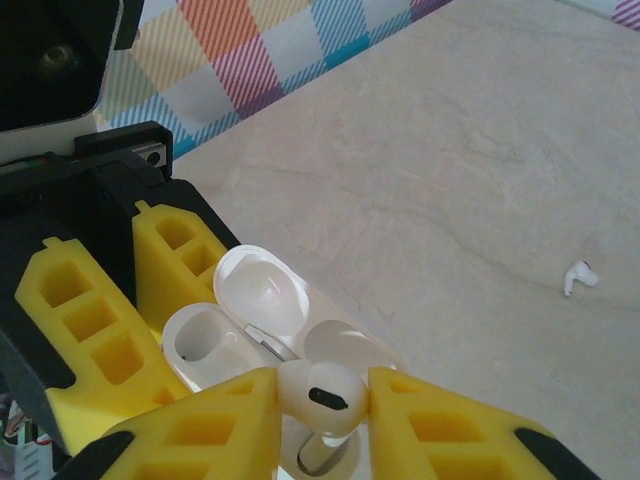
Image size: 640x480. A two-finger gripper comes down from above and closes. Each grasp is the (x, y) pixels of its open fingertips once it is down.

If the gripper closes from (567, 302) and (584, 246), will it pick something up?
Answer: Yes

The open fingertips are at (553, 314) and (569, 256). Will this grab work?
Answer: No

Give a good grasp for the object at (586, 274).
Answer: [[573, 291], [592, 261]]

